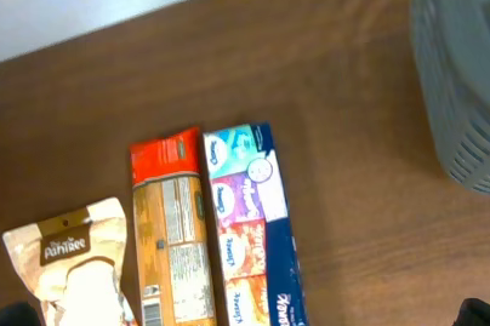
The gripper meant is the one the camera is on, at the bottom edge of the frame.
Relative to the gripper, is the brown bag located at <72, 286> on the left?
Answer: Yep
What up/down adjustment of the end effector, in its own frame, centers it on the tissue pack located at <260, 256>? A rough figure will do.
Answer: 16 centimeters down
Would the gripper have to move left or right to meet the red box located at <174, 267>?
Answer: Left
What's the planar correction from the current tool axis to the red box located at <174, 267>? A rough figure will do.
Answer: 10 centimeters left, 20 centimeters down
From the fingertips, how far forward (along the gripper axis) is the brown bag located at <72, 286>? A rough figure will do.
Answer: 29 centimeters
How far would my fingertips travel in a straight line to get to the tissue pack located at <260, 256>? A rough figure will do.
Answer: 30 centimeters
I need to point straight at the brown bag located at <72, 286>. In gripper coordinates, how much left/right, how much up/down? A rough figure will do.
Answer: 23 centimeters left, 24 centimeters down
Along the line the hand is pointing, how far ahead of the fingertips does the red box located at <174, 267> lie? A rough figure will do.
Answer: 28 centimeters
